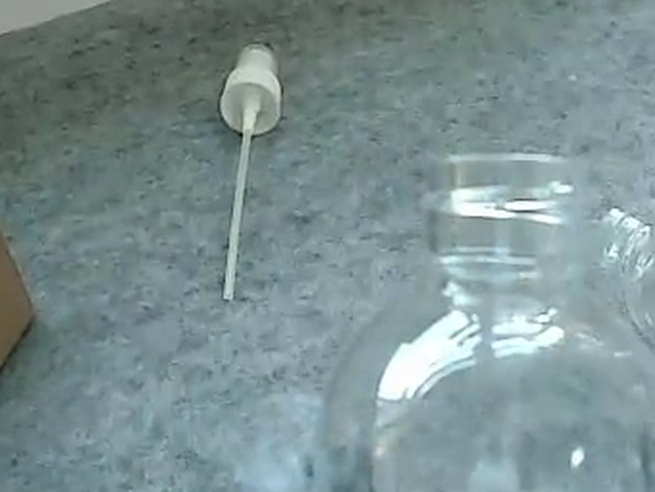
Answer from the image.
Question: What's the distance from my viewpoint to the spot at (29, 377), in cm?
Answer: 27 centimeters.

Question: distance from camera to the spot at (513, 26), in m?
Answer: 0.40 meters.

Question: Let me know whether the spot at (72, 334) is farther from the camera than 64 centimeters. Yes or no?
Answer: No.

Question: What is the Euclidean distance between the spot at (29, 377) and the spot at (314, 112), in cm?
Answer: 16 centimeters.

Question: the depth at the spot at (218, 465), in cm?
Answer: 24 centimeters.

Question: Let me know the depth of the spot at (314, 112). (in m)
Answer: 0.36 meters.

